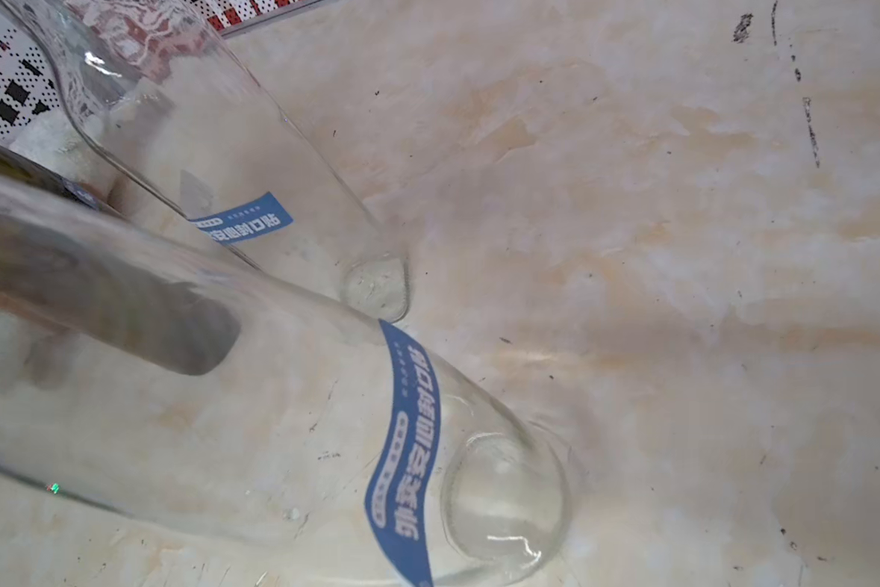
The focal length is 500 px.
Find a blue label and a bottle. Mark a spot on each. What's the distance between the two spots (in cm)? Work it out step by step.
Blue label: at (256, 218), depth ≈ 23.2 cm
Bottle: at (171, 109), depth ≈ 19.1 cm
Gap in the image plane ≈ 3.6 cm
Depth gap = 23.2 − 19.1 = 4.1 cm
Total distance = √(gap in the image plane² + depth gap²) = √(3.6² + 4.1²) = 5.5 cm
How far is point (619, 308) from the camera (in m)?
0.271
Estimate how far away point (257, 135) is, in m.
0.218
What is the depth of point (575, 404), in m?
0.264
